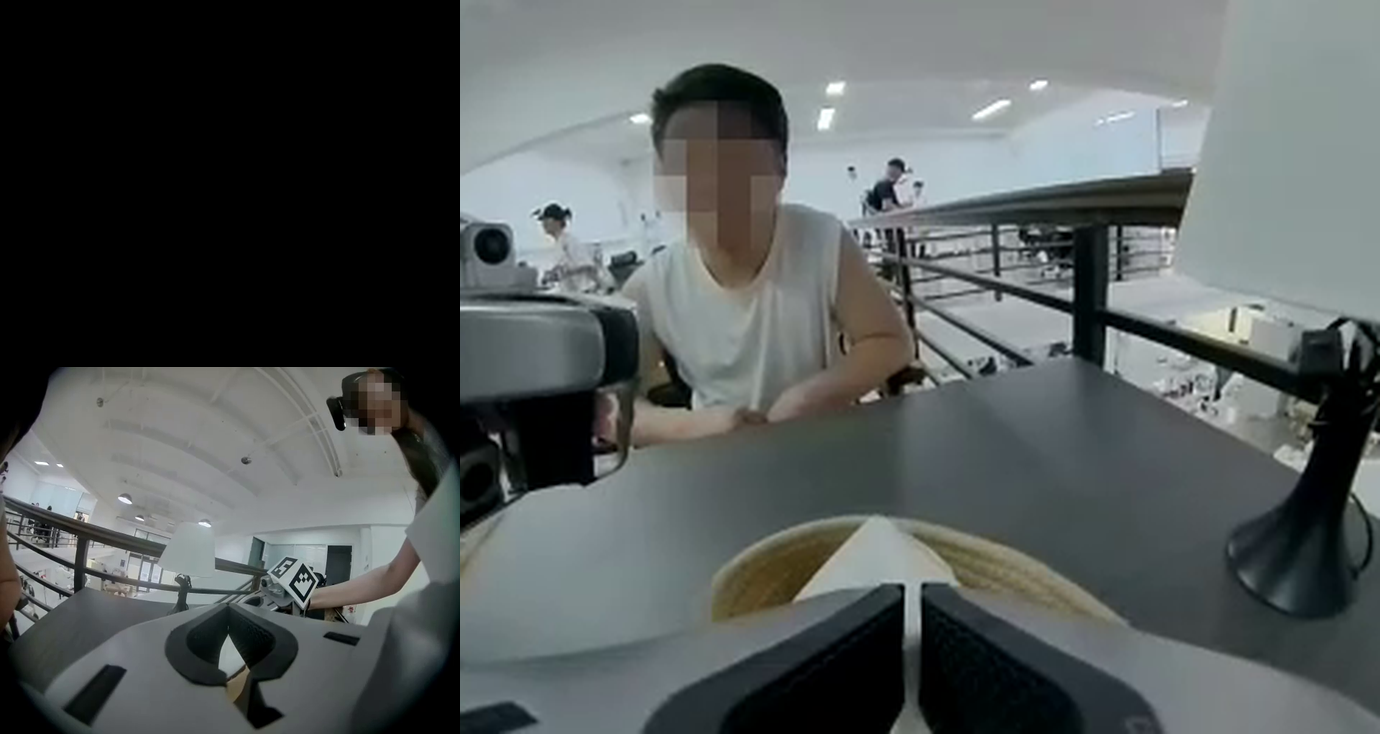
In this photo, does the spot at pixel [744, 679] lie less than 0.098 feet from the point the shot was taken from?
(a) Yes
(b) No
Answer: b
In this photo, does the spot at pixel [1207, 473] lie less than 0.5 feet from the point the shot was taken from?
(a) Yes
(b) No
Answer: b
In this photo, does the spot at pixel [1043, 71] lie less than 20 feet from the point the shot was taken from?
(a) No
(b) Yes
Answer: b
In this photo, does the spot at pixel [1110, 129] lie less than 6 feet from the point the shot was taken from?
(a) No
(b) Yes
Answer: a
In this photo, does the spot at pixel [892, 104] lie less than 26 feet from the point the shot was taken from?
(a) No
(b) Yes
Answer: b
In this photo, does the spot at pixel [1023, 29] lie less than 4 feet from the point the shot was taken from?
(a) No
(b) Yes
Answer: a
